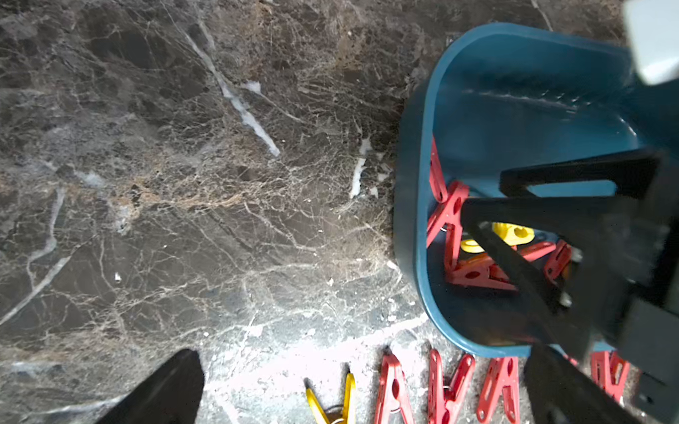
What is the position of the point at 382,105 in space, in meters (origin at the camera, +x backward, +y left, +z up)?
(-0.221, -0.029, 0.069)

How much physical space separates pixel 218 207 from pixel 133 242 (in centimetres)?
4.8

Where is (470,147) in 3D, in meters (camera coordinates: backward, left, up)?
(-0.233, -0.095, 0.044)

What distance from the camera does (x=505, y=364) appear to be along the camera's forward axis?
243 millimetres

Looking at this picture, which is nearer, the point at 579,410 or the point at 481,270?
the point at 579,410

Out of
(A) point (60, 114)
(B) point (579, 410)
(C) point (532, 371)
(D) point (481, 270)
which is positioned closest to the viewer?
(B) point (579, 410)

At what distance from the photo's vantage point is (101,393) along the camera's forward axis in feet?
0.66

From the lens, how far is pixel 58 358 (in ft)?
0.64

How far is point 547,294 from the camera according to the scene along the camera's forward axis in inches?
6.07

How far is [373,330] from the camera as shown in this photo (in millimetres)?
233

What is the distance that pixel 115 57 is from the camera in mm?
187

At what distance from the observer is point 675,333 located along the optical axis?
111 mm

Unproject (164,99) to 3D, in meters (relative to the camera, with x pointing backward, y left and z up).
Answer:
(-0.194, 0.100, 0.062)

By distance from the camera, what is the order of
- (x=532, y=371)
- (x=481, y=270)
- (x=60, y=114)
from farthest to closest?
(x=481, y=270) → (x=60, y=114) → (x=532, y=371)

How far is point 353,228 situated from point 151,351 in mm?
132

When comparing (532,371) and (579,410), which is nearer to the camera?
(579,410)

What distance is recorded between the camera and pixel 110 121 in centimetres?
19.0

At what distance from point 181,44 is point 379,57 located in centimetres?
12.2

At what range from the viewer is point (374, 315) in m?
0.23

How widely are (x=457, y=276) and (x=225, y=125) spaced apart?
17.5cm

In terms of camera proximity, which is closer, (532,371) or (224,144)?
(532,371)

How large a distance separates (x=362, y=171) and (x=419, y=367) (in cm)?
13.4

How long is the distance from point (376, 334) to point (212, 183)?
0.14 m
